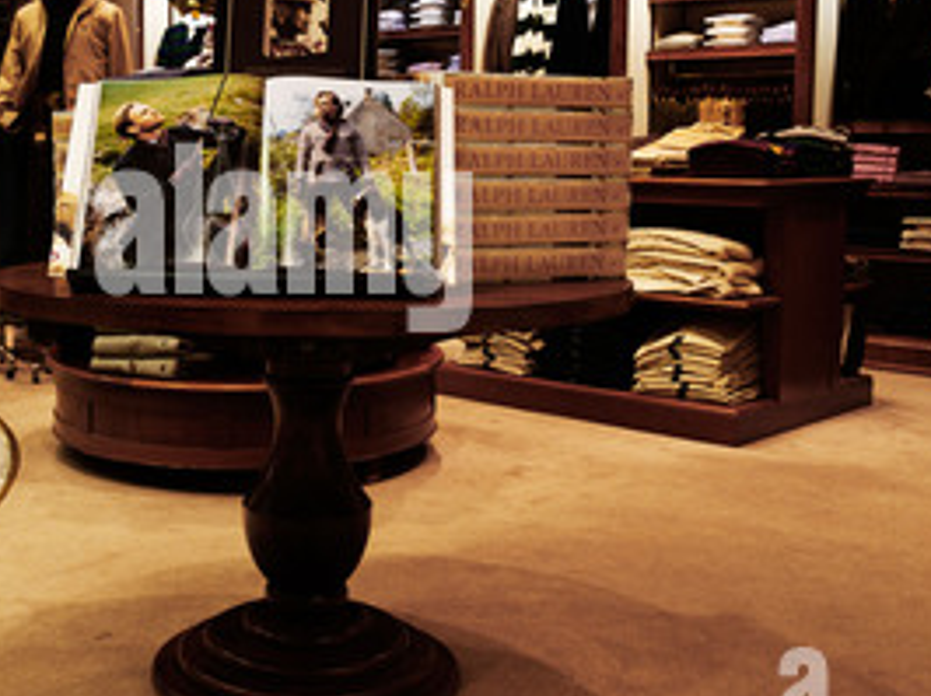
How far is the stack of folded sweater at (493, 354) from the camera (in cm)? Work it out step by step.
Edge pixels: (453, 347), (544, 347)
Real span ≈ 36.3 cm
Span in the image = 544 - 453 = 91 px
Focal length ≈ 1260 px
Distance = focal length × real span / span in the image = 1260 × 36.3 / 91 = 502.6 cm
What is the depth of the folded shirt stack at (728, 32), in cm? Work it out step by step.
Edge pixels: (703, 30), (760, 29)
Real span ≈ 30.3 cm
Span in the image = √((760 - 703)² + (30 - 29)²) = 57 px
Distance = focal length × real span / span in the image = 1260 × 30.3 / 57 = 669.8 cm
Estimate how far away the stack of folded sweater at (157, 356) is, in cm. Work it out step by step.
Edge pixels: (89, 349), (211, 358)
Real span ≈ 37.8 cm
Span in the image = √((211 - 89)² + (358 - 349)²) = 122 px
Distance = focal length × real span / span in the image = 1260 × 37.8 / 122 = 390.4 cm
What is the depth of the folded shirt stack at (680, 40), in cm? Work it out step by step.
Edge pixels: (653, 42), (702, 40)
Real span ≈ 27.1 cm
Span in the image = √((702 - 653)² + (42 - 40)²) = 49 px
Distance = focal length × real span / span in the image = 1260 × 27.1 / 49 = 696.9 cm
